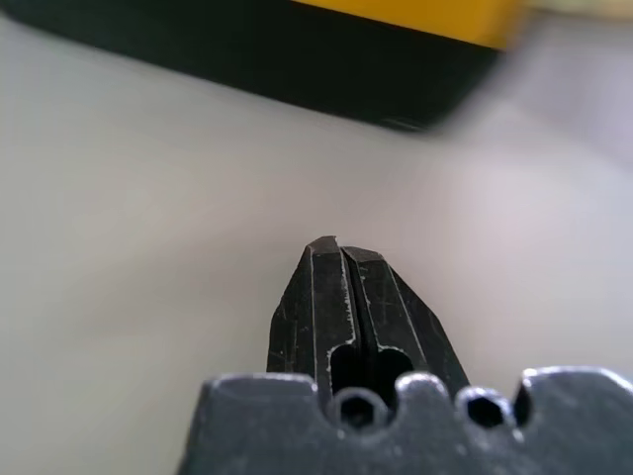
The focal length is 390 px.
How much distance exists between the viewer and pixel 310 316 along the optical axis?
0.07 metres

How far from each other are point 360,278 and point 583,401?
0.122 feet

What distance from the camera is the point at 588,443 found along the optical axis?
4.4 centimetres

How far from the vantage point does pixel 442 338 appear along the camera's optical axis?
63 millimetres

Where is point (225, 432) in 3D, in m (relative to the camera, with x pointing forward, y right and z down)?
(0.045, -0.010, 0.023)

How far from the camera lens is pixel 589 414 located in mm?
47

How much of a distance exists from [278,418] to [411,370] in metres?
0.02

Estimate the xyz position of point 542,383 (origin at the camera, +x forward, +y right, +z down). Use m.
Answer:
(0.051, 0.031, 0.019)

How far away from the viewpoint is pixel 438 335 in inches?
2.51

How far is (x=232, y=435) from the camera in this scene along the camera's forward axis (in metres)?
0.04

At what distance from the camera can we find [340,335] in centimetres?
6.1

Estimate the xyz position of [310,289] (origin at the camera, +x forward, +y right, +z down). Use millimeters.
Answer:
(71, 0, 9)

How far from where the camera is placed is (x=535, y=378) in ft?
0.17

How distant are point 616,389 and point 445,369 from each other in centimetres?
2.1

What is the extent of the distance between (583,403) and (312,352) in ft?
0.12

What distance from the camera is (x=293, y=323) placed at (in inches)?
2.56
